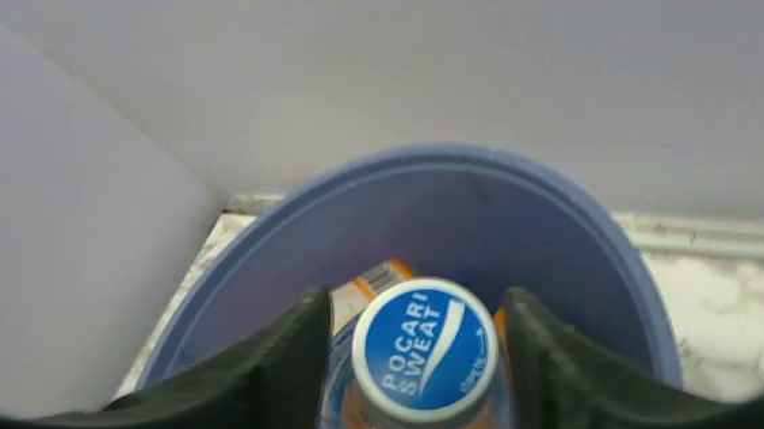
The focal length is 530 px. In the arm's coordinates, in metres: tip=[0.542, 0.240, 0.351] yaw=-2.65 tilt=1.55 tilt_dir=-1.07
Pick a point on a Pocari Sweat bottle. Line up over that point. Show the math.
Pocari Sweat bottle: at (416, 426)
Where the gripper would land: (416, 300)
Offset right in the picture ≈ -0.001 m
Offset up in the picture ≈ -0.034 m
Picture right, in the arm's axes = (cos(yaw), sin(yaw)) = (cos(-2.65), sin(-2.65)) = (-0.882, -0.472)
Picture up, in the arm's axes = (-sin(yaw), cos(yaw)) = (0.472, -0.882)
Move = offset right × picture right + offset up × picture up = -0.001 × (-0.882, -0.472) + (-0.034) × (0.472, -0.882) = (-0.015, 0.030) m
New position = tip + move = (0.542, 0.240) + (-0.015, 0.030) = (0.527, 0.270) m
Length of the move = √((-0.015)² + 0.030²) = 0.034 m
Lined up before the move (within 0.02 m)? 0.034 ≥ 0.02, so no
